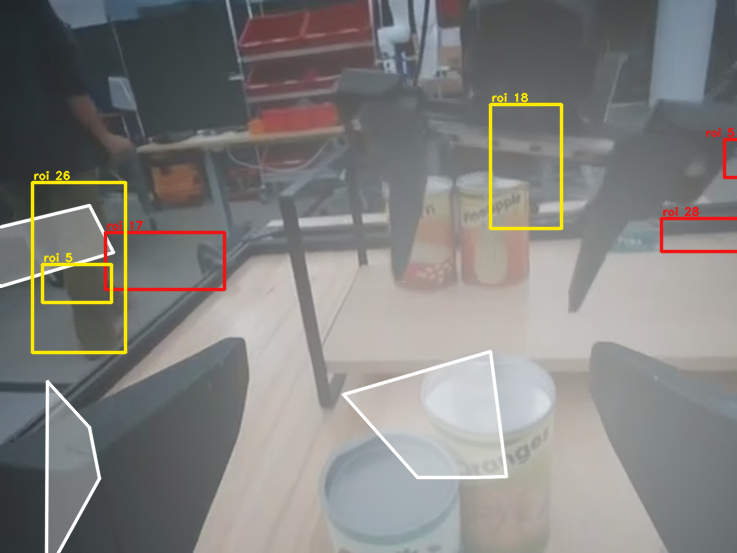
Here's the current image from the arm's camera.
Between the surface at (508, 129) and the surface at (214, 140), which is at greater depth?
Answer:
the surface at (214, 140)
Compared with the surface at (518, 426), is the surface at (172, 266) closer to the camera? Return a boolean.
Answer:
false
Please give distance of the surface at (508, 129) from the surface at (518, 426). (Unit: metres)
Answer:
0.14 m
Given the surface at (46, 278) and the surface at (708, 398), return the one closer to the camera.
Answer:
the surface at (708, 398)
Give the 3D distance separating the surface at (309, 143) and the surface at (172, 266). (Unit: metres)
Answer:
1.24 m
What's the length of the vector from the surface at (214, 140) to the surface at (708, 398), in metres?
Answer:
3.48 m
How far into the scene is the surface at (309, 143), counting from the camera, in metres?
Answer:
3.45 m
